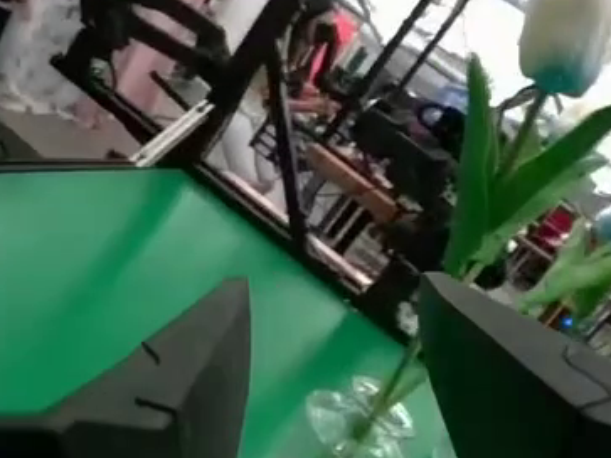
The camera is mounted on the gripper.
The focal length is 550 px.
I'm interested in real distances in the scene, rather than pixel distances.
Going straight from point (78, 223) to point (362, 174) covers 169 centimeters.
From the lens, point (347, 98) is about 227 centimeters away.
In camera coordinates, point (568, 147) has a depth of 22 centimeters.
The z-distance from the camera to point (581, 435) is 6 centimeters.
